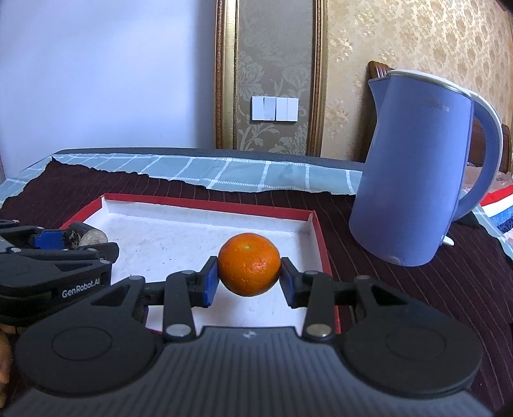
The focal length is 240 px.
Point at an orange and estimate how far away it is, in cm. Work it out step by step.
Pixel: (248, 259)
Endpoints: (218, 264), (280, 264)
Span in pixels = 280 − 218 = 62 px
True span ≈ 3.5 cm
Distance = focal length × true span ÷ span in pixels = 240 × 3.5 ÷ 62 = 13.5 cm
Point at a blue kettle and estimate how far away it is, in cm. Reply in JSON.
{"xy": [407, 204], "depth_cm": 23.2}
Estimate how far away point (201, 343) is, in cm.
5.2
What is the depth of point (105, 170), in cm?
49.4
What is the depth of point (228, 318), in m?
0.194
